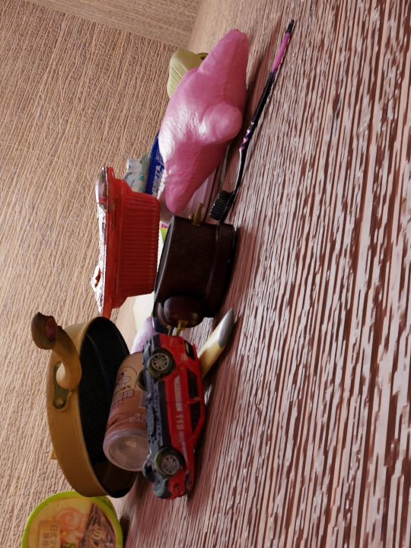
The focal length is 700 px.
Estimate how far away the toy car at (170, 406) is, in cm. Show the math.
Edge pixels: (173, 334), (173, 499)
Real size ≈ 12.1 cm
Apparent size = 499 − 334 = 165 px
Depth = focal length × real size / apparent size = 700 × 12.1 / 165 = 51.3 cm
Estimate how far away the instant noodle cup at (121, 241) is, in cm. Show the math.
Edge pixels: (112, 168), (106, 317)
Real size ≈ 18.7 cm
Apparent size = √((112 − 106)² + (317 − 168)²) = 149 px
Depth = focal length × real size / apparent size = 700 × 18.7 / 149 = 87.9 cm
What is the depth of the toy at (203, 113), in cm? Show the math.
Edge pixels: (237, 29), (164, 220)
Real size ≈ 22.5 cm
Apparent size = √((237 − 164)² + (220 − 29)²) = 204 px
Depth = focal length × real size / apparent size = 700 × 22.5 / 204 = 77.2 cm
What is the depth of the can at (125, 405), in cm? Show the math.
Edge pixels: (131, 353), (138, 472)
Real size ≈ 11.9 cm
Apparent size = √((138 − 131)² + (472 − 353)²) = 119 px
Depth = focal length × real size / apparent size = 700 × 11.9 / 119 = 70.0 cm
